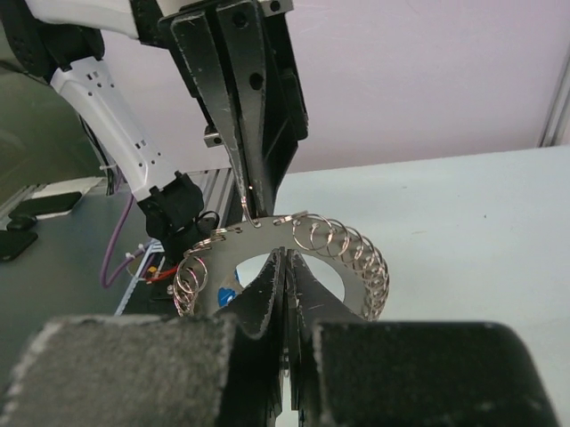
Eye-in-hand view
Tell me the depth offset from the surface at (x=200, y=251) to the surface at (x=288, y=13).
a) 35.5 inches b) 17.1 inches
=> b)
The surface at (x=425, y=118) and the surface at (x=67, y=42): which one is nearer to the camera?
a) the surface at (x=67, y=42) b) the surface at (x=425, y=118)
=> a)
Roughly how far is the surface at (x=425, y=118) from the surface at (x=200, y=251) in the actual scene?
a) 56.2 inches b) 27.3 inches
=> b)
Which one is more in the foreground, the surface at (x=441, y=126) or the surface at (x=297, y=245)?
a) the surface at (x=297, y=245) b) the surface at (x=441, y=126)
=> a)
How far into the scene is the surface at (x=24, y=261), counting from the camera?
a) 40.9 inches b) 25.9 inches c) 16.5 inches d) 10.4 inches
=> b)
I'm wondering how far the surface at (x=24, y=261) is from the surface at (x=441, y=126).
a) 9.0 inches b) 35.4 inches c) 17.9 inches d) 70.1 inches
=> b)
